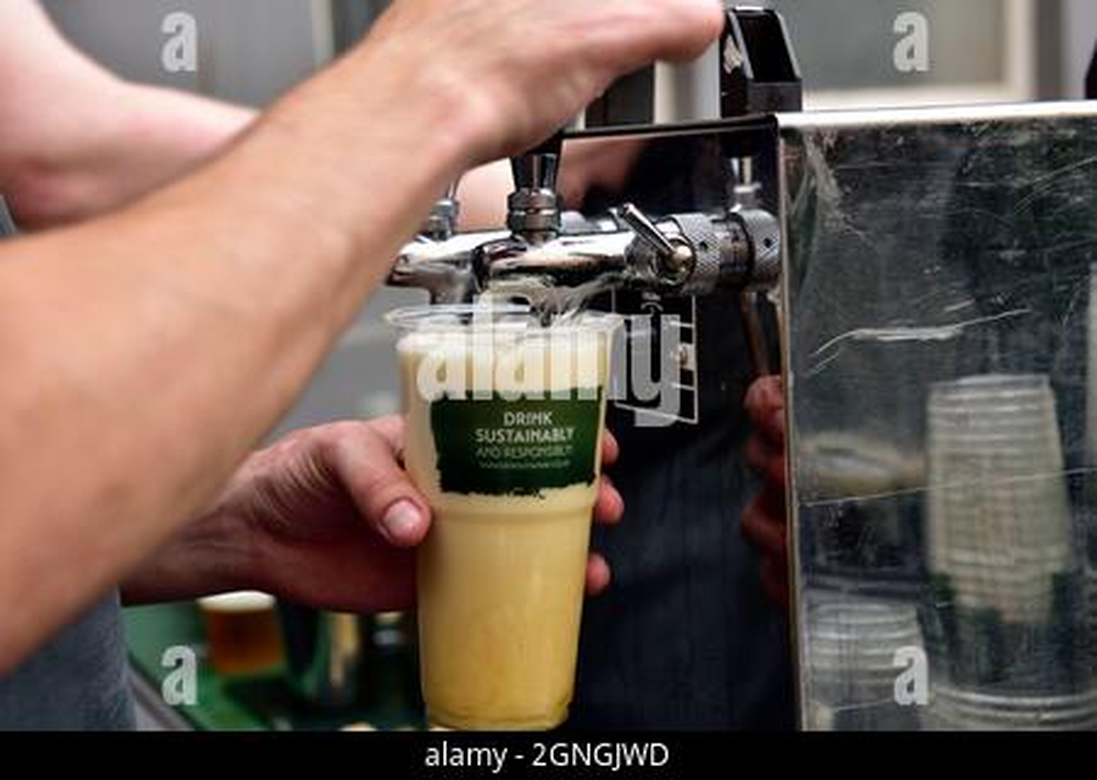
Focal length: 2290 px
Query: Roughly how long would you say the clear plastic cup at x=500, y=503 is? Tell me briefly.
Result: Maybe 16.0 cm.
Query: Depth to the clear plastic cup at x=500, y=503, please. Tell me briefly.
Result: Maybe 86.5 cm.
